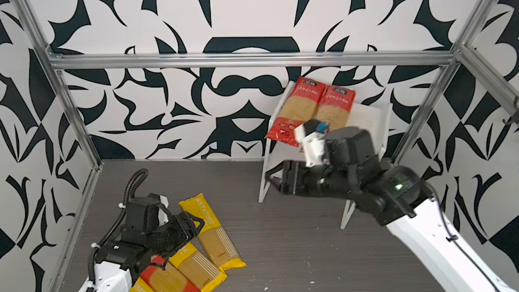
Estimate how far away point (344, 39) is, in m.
0.932
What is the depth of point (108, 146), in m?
1.208
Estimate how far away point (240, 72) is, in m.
1.014
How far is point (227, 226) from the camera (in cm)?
104.8
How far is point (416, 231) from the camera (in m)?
0.445
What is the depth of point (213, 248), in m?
0.980
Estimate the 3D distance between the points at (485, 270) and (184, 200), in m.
0.837
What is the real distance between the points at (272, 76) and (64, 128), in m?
0.725
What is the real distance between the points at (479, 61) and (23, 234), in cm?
132.1
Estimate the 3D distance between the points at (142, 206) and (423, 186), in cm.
47.7
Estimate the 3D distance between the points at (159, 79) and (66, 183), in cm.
47.4
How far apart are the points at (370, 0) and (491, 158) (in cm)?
52.7
